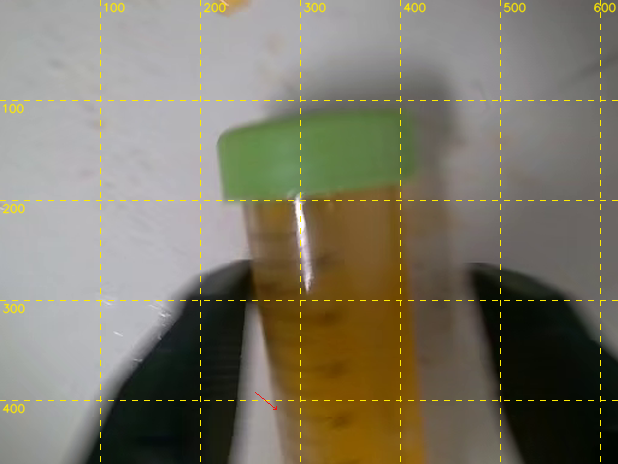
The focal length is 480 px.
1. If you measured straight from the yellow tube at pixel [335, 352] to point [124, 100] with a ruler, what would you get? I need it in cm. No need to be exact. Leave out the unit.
7
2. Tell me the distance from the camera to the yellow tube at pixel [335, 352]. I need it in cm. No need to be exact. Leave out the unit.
8
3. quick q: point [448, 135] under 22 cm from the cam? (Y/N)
Y
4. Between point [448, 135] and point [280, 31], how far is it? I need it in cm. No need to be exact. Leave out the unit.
4
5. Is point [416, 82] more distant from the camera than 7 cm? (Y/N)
Y
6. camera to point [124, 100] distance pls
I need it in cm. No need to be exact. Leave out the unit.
11
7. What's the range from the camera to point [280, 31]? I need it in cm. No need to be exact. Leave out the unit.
10
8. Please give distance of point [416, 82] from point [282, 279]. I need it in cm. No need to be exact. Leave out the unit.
5
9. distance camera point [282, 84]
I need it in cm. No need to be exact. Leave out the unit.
10
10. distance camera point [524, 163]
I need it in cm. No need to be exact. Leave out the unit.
10
